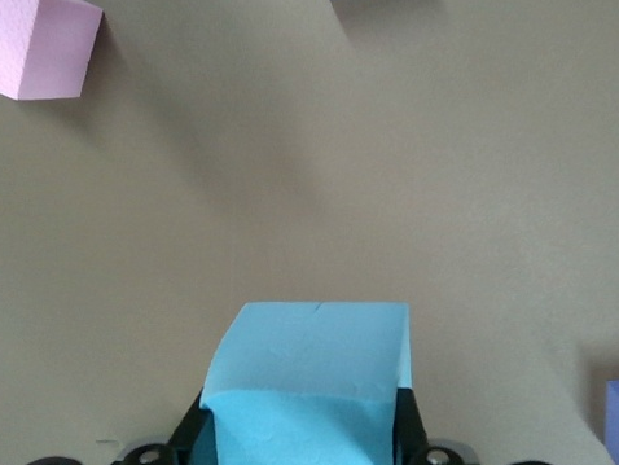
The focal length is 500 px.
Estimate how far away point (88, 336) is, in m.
0.39
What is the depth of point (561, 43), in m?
0.31
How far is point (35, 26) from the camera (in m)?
0.27
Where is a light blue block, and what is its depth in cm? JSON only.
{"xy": [303, 381], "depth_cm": 13.8}
